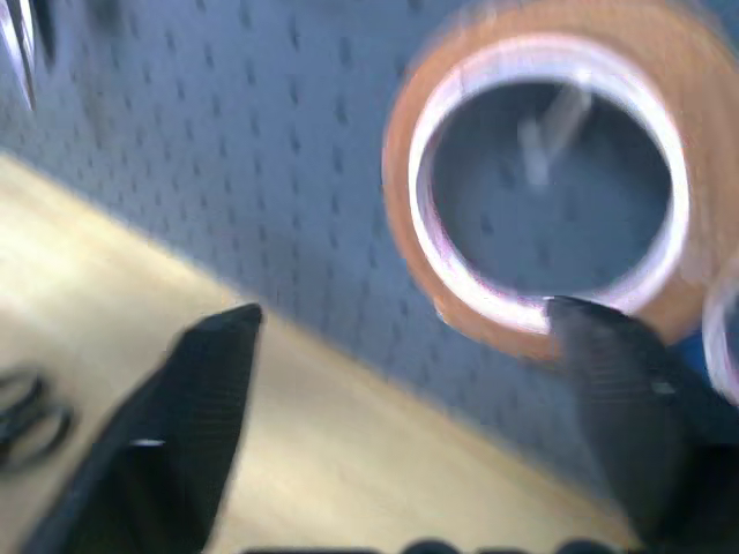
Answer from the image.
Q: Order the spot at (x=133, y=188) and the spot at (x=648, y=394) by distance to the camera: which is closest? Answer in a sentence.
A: The spot at (x=648, y=394) is closer.
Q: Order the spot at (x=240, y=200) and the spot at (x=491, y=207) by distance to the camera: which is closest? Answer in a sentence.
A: The spot at (x=491, y=207) is closer.
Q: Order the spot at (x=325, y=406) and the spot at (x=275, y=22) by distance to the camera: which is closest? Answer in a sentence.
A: The spot at (x=275, y=22) is closer.
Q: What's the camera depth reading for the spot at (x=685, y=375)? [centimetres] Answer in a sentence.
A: It's roughly 7.0 cm from the lens.
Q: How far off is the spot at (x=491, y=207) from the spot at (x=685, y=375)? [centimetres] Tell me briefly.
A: approx 12.3 cm
